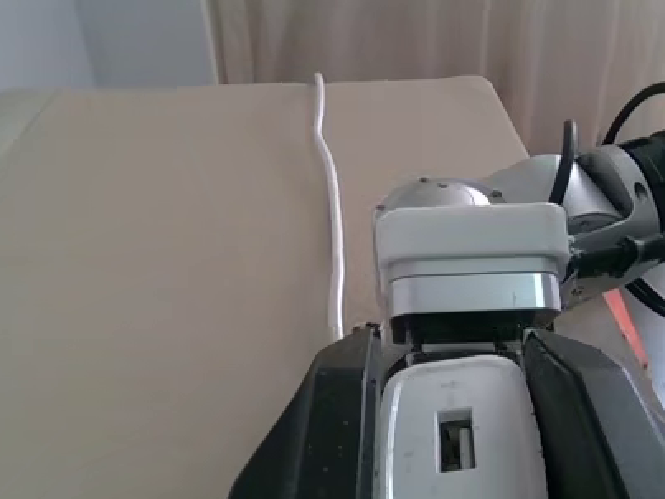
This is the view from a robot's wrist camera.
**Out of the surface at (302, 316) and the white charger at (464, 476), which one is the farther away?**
the surface at (302, 316)

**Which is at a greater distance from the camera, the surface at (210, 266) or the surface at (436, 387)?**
the surface at (210, 266)

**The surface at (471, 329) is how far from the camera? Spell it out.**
thirteen centimetres

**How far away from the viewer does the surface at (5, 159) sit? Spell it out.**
fifty-three centimetres

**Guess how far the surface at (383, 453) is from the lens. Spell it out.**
eight centimetres

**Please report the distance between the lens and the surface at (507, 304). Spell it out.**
thirteen centimetres

